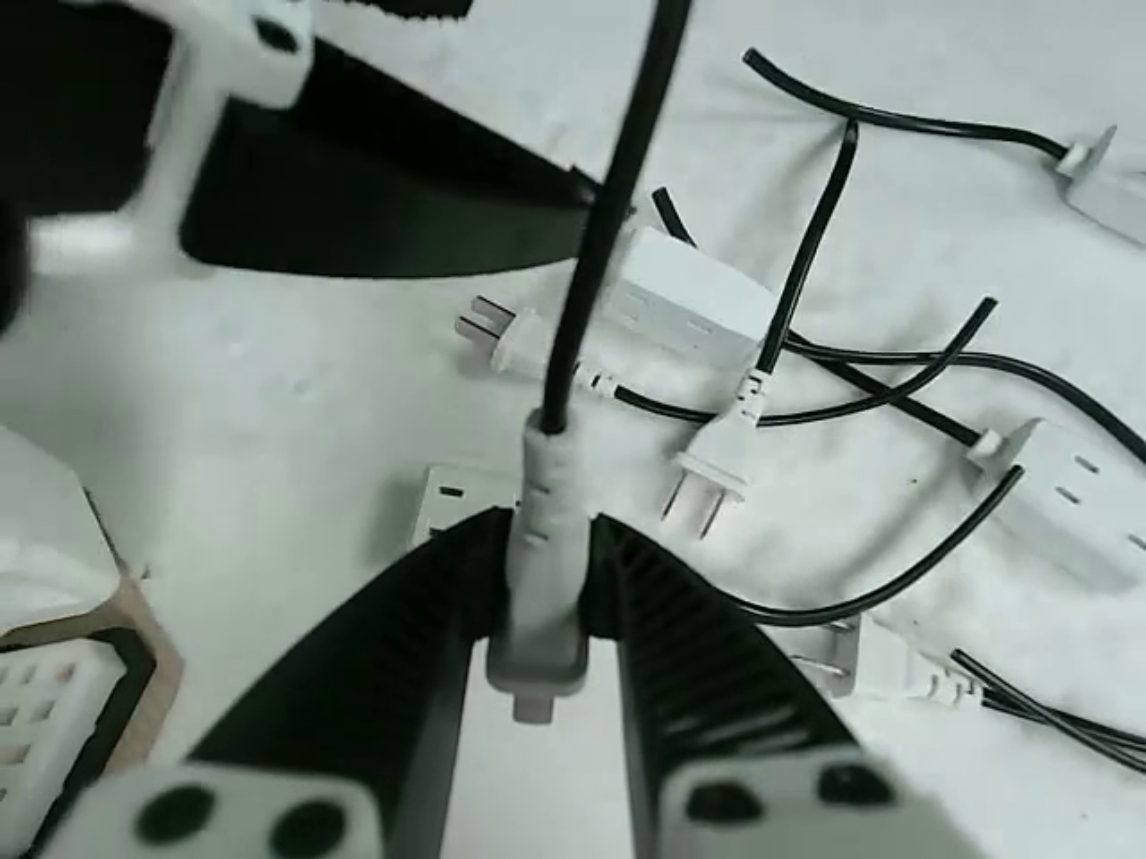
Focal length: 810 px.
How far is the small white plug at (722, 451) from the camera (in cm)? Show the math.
True size ≈ 1.8 cm
Edge pixels: (688, 444), (749, 458)
Apparent size = √((749 - 688)² + (458 - 444)²) = 63 px
Distance from the camera = focal length × true size / apparent size = 810 × 1.8 / 63 = 23.1 cm
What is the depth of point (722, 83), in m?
0.314
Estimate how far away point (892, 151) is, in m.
0.300
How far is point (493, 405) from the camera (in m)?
0.252
